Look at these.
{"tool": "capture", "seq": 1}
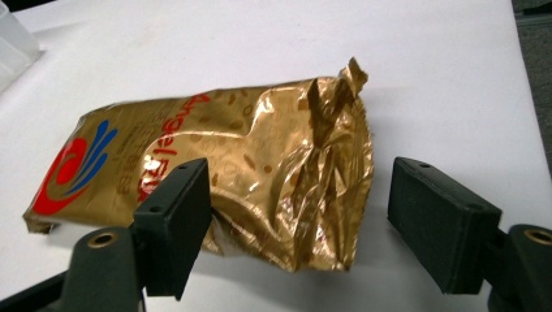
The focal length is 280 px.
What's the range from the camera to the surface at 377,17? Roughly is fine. That's 19 centimeters.
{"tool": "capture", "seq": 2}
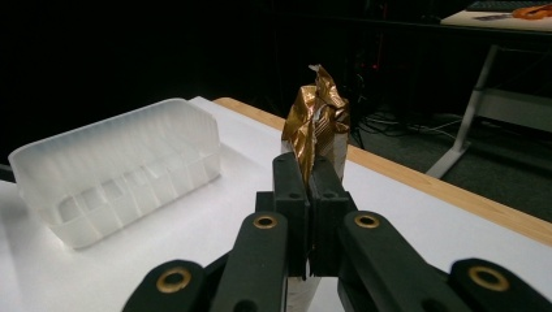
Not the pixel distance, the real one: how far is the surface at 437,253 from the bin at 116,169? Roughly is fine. 46 centimeters or so.
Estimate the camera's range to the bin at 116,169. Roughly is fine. 45 centimeters or so.
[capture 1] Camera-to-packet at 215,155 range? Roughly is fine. Around 13 centimeters.
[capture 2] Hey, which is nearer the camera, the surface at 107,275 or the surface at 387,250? The surface at 387,250, by the look of it.
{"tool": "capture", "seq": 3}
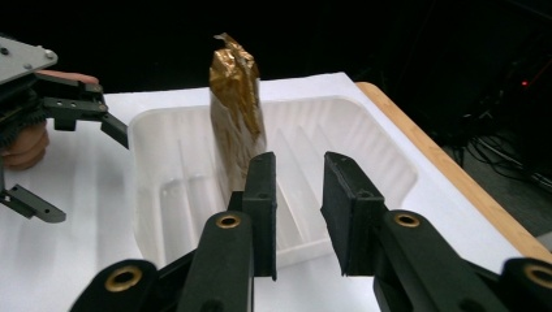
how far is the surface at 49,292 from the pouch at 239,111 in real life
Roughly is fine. ~22 centimeters
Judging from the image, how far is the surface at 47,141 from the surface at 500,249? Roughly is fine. It's about 51 centimeters.
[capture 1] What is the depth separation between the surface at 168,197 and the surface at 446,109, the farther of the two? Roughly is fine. 7 centimeters farther.
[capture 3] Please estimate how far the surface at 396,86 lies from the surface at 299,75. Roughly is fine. Straight line: 49 centimeters.
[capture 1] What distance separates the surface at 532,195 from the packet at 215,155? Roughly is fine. Roughly 13 centimeters in a straight line.
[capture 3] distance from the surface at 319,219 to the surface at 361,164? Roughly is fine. Approximately 8 centimeters.
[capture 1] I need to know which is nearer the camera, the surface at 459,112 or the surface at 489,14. The surface at 459,112 is closer to the camera.
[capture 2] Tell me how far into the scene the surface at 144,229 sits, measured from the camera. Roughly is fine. About 36 centimeters from the camera.
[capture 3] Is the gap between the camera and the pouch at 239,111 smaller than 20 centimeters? Yes
